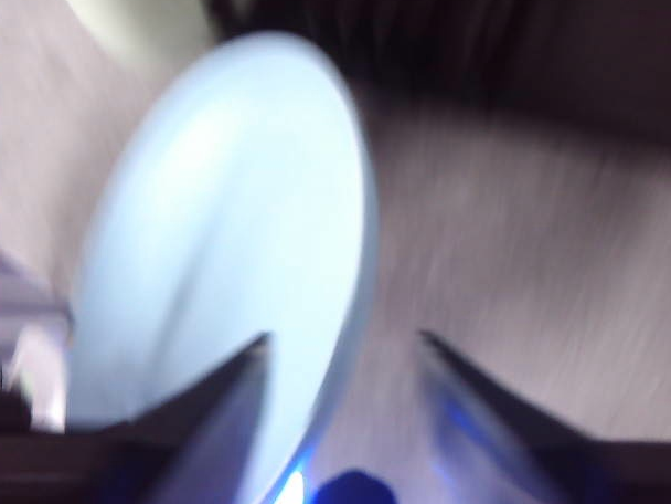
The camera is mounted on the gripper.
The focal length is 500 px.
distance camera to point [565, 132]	0.274 m.
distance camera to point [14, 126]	0.605 m.
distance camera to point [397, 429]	0.318 m.
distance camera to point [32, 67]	0.594 m.
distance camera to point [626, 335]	0.259 m.
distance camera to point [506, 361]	0.288 m.
